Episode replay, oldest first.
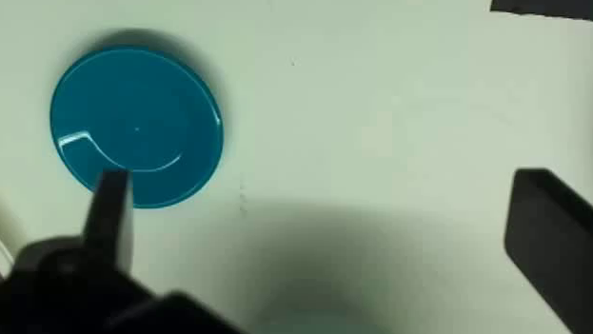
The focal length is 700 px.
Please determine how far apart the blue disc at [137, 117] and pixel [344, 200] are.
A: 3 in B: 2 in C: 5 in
C

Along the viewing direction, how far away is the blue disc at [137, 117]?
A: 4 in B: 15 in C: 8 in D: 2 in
B

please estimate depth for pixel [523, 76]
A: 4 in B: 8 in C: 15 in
C

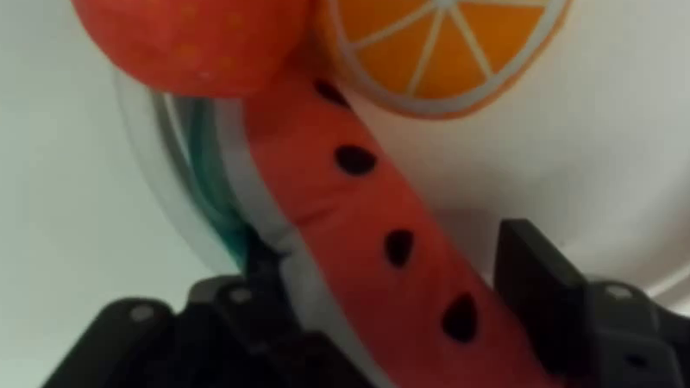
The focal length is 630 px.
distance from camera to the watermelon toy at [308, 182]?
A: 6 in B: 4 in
A

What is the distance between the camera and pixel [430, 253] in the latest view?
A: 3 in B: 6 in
B

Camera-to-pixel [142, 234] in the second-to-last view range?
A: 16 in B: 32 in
A

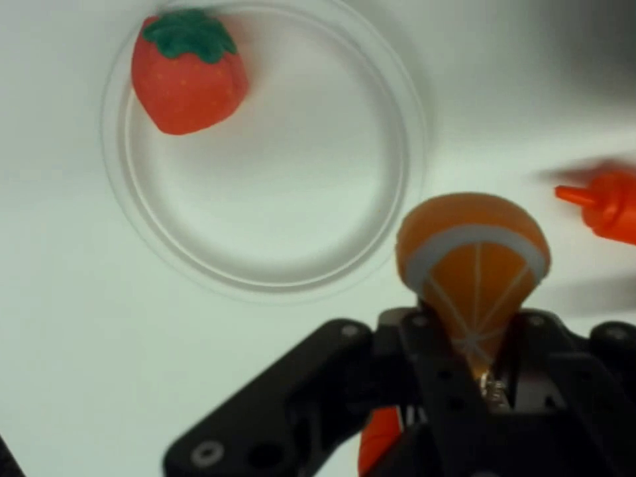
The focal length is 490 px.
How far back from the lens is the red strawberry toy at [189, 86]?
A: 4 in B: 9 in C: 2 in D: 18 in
B

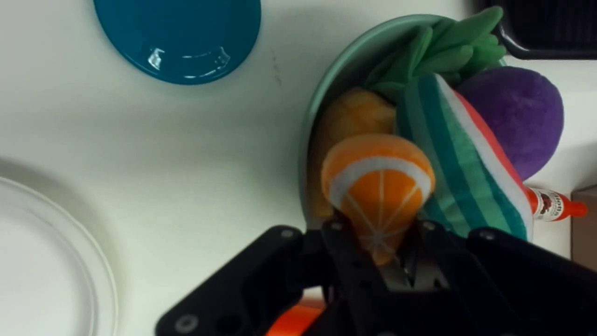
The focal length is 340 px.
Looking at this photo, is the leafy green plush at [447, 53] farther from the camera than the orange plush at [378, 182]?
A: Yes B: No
A

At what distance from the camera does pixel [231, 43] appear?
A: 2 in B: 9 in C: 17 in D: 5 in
B

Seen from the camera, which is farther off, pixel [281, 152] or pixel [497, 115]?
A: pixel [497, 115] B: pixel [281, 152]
B

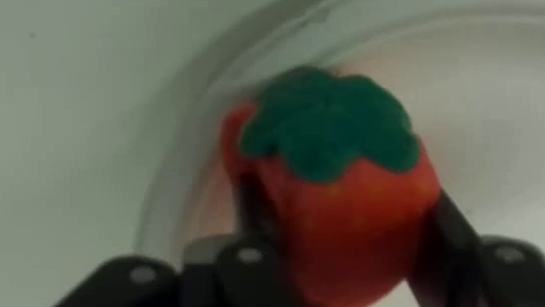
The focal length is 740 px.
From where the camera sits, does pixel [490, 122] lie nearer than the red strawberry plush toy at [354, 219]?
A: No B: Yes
A

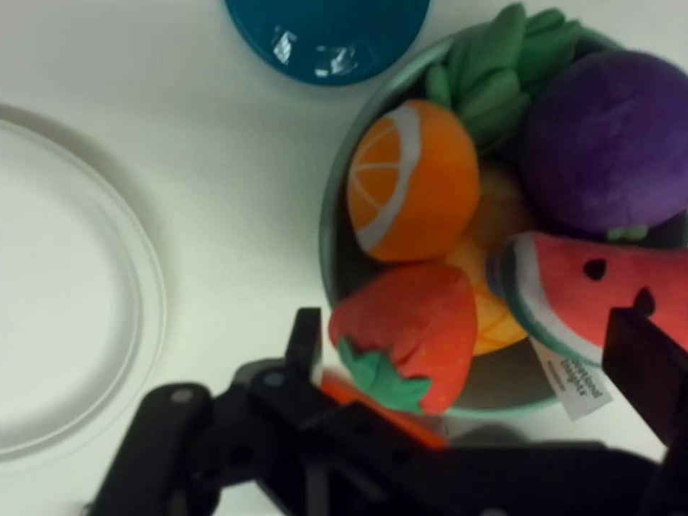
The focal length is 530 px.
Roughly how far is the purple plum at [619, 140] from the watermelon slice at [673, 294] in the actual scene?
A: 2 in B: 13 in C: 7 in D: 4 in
A

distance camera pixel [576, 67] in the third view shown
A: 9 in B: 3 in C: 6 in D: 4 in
A

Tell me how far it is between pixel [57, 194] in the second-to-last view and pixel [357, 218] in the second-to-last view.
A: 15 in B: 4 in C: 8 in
B

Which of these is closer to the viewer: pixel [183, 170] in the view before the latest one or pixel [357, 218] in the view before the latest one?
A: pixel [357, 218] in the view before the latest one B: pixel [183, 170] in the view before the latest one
A

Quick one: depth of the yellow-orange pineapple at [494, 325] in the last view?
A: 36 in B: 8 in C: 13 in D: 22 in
B

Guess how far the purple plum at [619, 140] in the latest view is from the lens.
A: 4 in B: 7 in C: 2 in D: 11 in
B

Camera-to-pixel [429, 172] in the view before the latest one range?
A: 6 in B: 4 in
A

